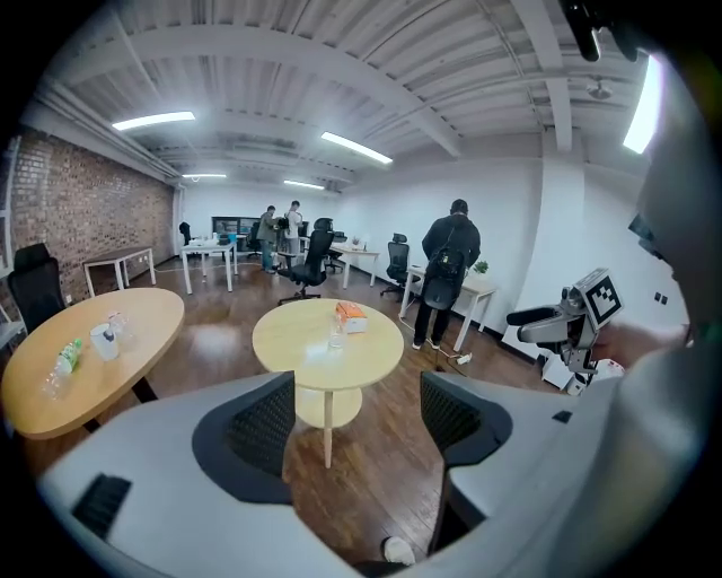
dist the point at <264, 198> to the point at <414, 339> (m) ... 5.91
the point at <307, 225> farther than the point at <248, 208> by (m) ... 1.16
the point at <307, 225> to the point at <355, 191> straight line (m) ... 2.18
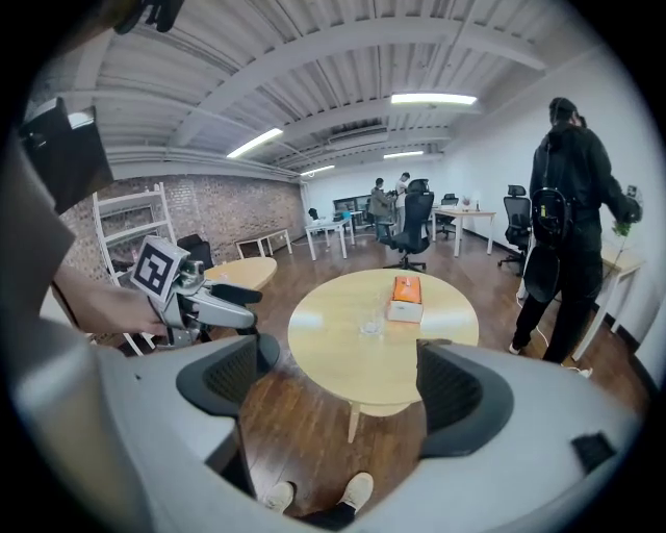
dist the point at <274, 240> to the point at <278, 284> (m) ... 2.76
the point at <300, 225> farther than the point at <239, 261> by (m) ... 5.12
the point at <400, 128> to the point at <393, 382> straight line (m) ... 5.07
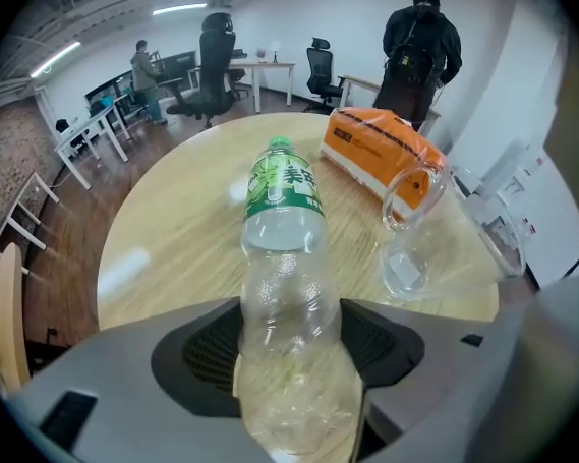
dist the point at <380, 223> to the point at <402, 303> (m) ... 0.09
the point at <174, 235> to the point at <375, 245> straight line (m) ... 0.20
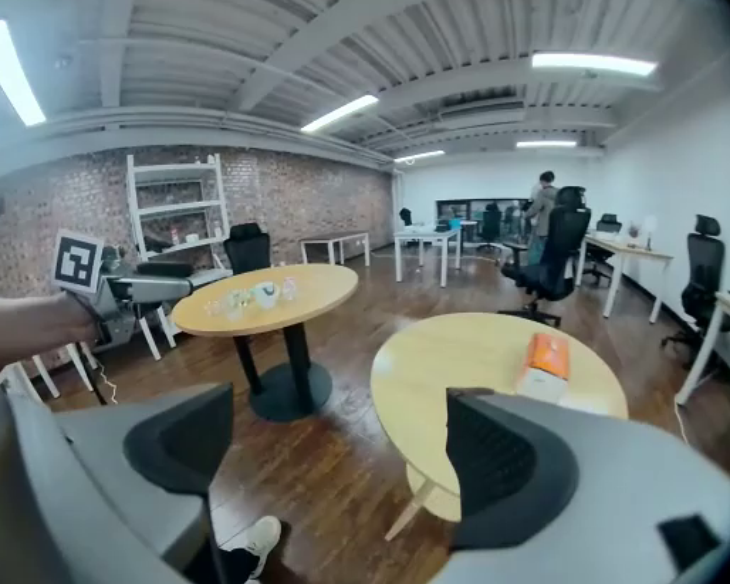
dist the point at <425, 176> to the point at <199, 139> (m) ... 5.47
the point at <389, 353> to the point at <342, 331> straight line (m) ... 1.54
